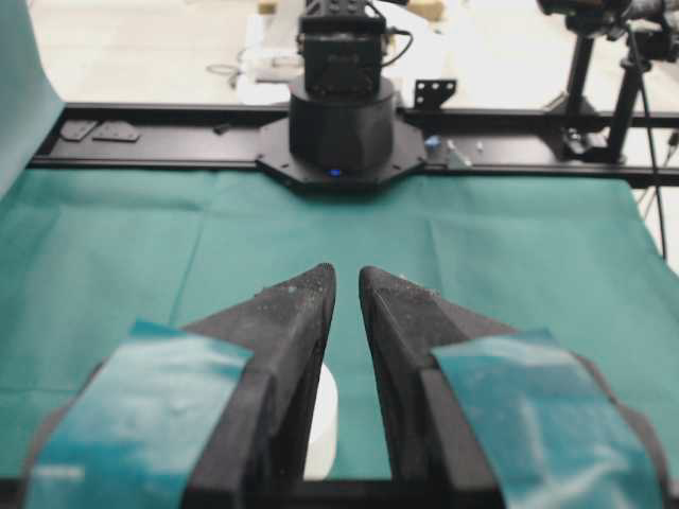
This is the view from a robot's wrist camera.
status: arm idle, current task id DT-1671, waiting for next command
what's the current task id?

the current task id is DT-1671.

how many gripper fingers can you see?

there are two gripper fingers.

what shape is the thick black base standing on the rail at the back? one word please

cylindrical

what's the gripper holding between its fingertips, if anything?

it isn't holding anything between its fingertips.

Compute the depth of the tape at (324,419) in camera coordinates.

0.440 metres, roughly.

